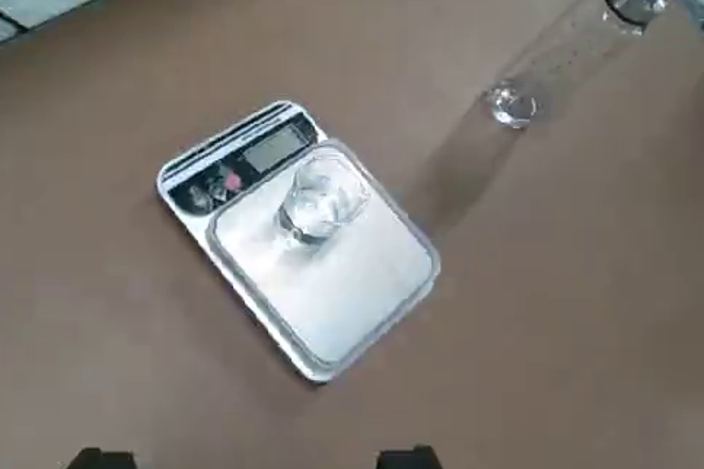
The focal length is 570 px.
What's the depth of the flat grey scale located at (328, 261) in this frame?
around 43.2 cm
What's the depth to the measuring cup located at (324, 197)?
around 44.4 cm
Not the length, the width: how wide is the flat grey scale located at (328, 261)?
around 20.5 cm
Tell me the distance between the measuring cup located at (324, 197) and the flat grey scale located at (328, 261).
around 5.2 cm
